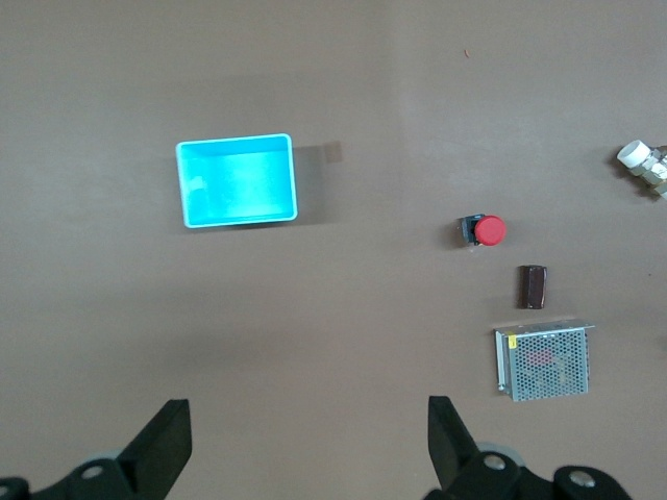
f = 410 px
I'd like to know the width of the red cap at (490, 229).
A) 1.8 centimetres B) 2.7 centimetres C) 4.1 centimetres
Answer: C)
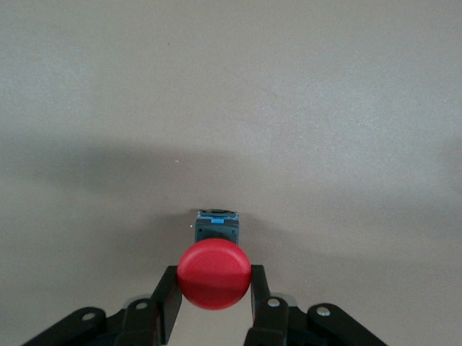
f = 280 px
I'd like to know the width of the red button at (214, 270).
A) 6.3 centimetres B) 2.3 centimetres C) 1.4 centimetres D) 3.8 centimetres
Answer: D)
